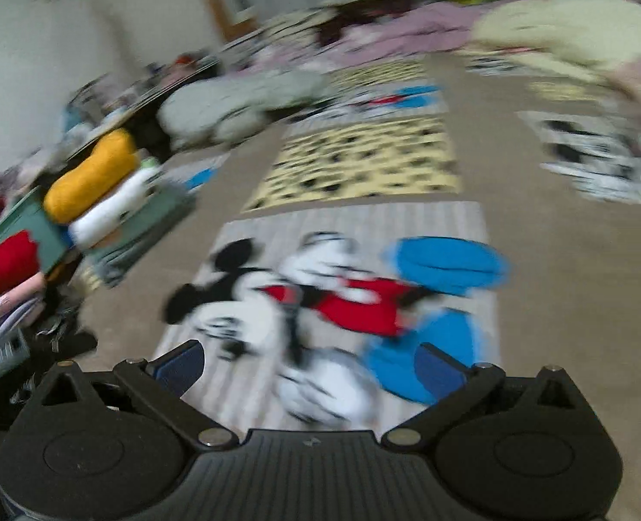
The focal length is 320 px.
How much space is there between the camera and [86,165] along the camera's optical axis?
402 mm

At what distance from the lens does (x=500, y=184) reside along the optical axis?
363 millimetres

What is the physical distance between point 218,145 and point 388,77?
544 mm

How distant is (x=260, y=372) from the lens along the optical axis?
279mm

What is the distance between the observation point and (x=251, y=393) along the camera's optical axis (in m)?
0.266

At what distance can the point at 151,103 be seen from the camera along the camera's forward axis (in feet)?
4.131

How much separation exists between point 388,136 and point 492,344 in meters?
0.422

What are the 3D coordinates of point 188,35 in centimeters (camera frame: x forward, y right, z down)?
(150.6, -80.1, -140.1)

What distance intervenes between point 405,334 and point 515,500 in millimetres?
239

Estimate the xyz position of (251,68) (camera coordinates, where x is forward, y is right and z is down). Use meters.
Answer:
(1.239, -0.305, -0.864)

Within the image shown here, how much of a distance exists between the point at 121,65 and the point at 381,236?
2.280 meters

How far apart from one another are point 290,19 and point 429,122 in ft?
3.773

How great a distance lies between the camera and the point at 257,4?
1.283m

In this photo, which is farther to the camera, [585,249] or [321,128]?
[321,128]

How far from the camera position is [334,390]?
0.248 m

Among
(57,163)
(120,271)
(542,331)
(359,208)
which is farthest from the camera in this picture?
(57,163)

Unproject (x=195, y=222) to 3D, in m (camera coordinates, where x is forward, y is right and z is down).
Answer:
(0.533, -0.219, -0.067)

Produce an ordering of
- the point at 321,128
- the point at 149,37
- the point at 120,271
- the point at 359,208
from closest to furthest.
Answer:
the point at 359,208 → the point at 120,271 → the point at 321,128 → the point at 149,37

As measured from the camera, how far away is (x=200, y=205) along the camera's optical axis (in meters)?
0.578

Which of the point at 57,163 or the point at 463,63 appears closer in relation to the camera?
the point at 463,63

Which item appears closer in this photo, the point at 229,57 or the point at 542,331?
the point at 542,331

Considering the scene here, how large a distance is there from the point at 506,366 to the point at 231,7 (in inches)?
81.51

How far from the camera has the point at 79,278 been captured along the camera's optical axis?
0.564 metres
